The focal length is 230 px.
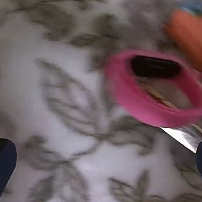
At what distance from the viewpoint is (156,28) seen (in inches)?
6.21

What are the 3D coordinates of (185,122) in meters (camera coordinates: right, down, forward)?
(0.050, 0.013, 0.130)

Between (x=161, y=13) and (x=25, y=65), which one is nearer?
(x=25, y=65)

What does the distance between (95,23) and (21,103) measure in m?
0.072

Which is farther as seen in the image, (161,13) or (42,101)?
(161,13)

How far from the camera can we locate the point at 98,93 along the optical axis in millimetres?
147

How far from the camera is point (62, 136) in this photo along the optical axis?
0.140 metres

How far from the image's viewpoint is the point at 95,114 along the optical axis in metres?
0.146

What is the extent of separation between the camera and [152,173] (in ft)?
0.498

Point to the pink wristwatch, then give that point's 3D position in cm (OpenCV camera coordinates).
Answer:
(158,86), at (4.0, -1.0, 15.6)

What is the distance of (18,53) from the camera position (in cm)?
13.7

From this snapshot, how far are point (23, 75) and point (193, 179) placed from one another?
0.470 ft

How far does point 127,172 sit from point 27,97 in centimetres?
8.1

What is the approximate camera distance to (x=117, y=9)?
0.499ft

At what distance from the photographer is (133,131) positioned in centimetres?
15.0

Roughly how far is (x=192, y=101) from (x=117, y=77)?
2.44 inches

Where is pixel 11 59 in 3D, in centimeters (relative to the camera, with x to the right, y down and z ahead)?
(-5.7, -2.5, 13.5)
